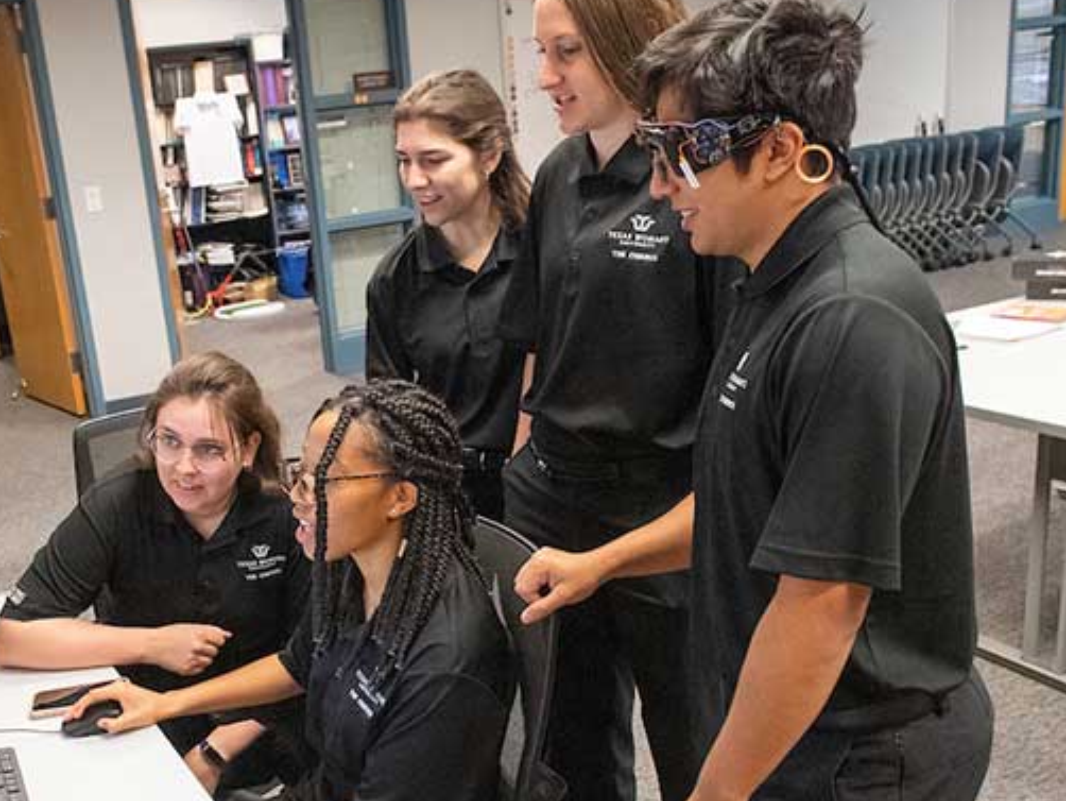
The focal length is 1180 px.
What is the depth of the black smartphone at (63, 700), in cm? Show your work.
Edge pixels: (33, 697), (105, 685)
Actual size across the line of sight ≈ 11.0 cm
Apparent size = √((105 - 33)² + (697 - 685)²) = 73 px
Distance from the camera = focal length × actual size / apparent size = 1180 × 11.0 / 73 = 177.8 cm
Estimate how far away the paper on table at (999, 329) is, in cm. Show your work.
Edge pixels: (953, 326), (1061, 326)
Actual size across the line of sight ≈ 31.8 cm
Apparent size = 1061 - 953 = 108 px
Distance from the camera = focal length × actual size / apparent size = 1180 × 31.8 / 108 = 347.4 cm
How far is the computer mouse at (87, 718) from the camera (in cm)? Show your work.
Edge pixels: (63, 735), (118, 702)
Actual size across the line of sight ≈ 9.4 cm
Apparent size = √((118 - 63)² + (735 - 702)²) = 64 px
Distance from the camera = focal length × actual size / apparent size = 1180 × 9.4 / 64 = 173.3 cm
